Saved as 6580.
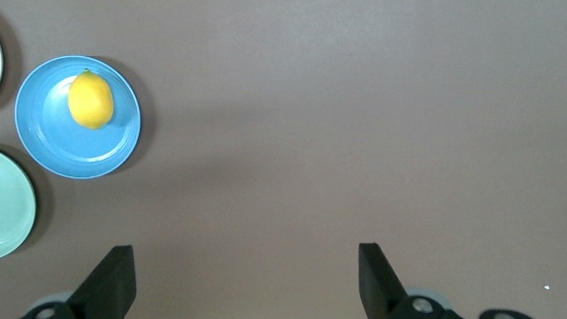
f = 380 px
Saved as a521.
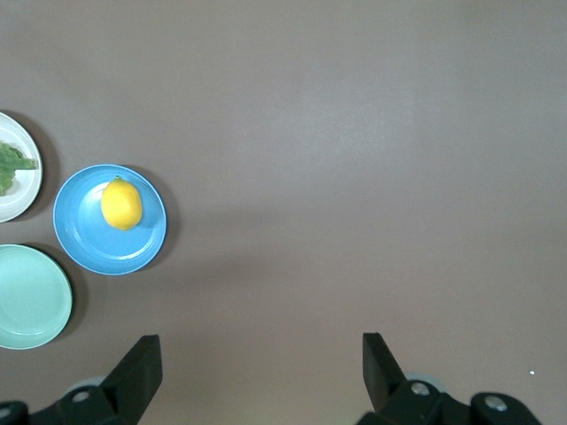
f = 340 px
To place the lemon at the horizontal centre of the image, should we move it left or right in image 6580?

Right.

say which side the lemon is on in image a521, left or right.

Left.

